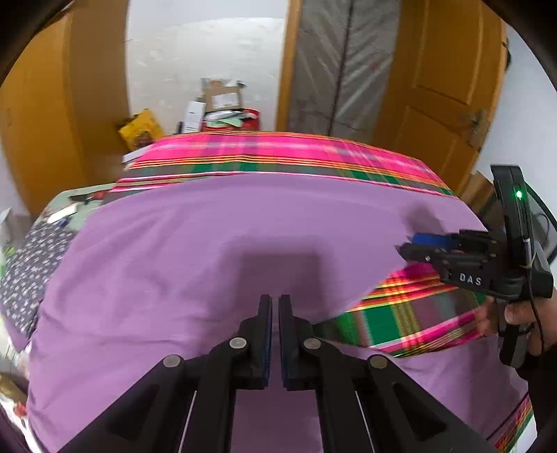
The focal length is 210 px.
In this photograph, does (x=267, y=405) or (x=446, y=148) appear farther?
(x=446, y=148)

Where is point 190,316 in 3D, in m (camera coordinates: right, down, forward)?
(-0.069, 0.058, 0.156)

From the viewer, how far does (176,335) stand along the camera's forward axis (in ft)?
0.470

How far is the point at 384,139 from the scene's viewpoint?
4.251 ft

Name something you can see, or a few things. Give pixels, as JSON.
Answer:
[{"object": "door", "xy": [445, 86]}]

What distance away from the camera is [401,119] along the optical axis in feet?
3.447

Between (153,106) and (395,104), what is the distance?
160.2 cm

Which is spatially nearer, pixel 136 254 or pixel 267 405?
pixel 267 405

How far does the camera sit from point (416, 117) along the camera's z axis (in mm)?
887

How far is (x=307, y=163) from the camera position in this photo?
369 millimetres

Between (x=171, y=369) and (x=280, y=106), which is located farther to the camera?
(x=280, y=106)

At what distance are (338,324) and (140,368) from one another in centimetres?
16.9

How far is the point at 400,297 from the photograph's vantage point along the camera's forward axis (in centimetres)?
19.4

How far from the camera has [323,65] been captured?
3.521 ft

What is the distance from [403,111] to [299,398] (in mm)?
1544

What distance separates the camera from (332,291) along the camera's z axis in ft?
0.623

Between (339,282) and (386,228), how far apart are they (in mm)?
121

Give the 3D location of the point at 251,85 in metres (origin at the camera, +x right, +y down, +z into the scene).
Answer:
(-0.141, -0.907, 0.971)
